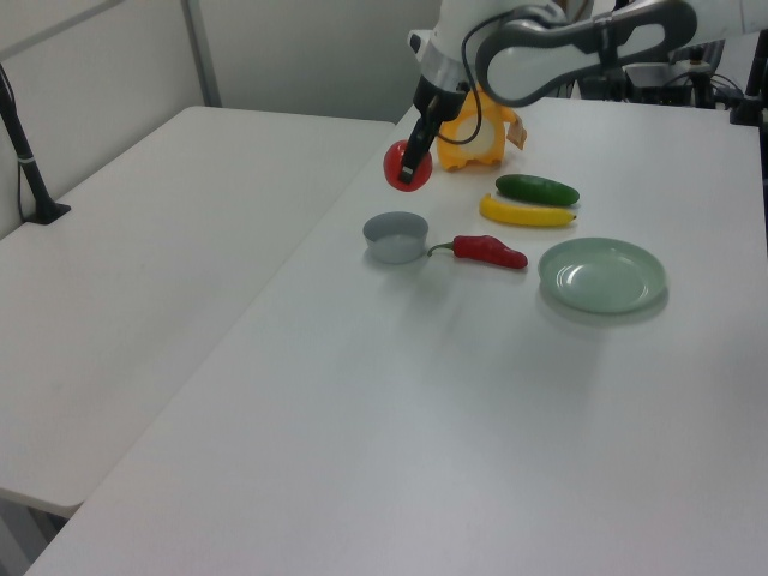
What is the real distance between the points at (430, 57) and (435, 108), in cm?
7.6
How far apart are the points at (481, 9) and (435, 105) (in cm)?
15.8
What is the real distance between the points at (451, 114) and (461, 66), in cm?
8.6
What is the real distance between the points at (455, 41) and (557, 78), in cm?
16.7
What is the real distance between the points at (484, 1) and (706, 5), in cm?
26.6
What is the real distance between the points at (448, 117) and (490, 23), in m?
0.155
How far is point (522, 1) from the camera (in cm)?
95.3
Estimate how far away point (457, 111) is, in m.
1.083
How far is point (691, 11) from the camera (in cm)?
83.4
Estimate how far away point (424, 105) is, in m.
1.074
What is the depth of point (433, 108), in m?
1.069
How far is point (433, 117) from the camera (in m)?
1.078
